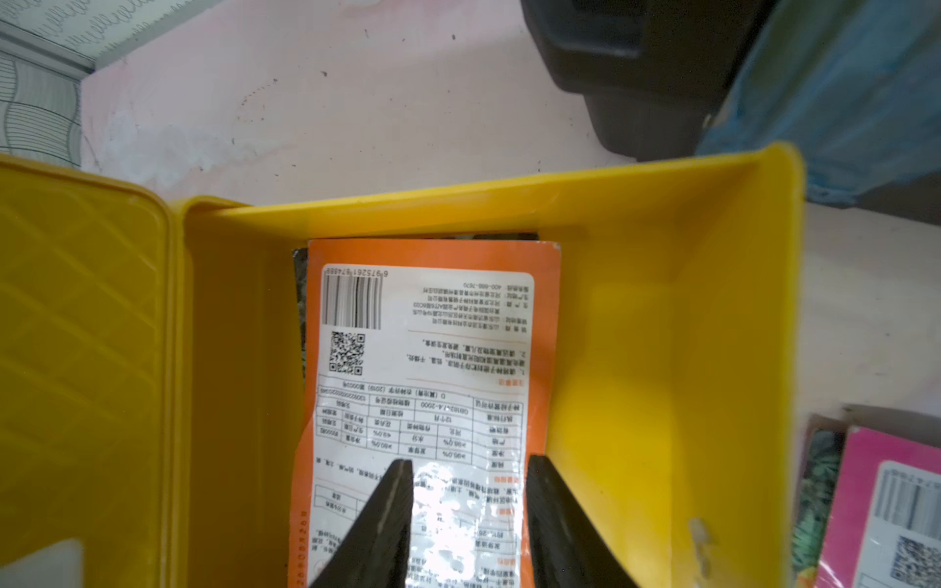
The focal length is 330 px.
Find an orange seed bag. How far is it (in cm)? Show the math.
Pixel: (422, 366)
Edge pixels: (306, 406), (547, 423)
Span in the image = √((547 − 306)² + (423 − 406)²) = 242 px
True span ≈ 10.5 cm
Distance from the camera = focal length × true span / span in the image = 330 × 10.5 / 242 = 14.3 cm
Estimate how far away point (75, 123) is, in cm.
48.4
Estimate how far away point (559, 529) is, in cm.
6.8
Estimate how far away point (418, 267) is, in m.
0.133
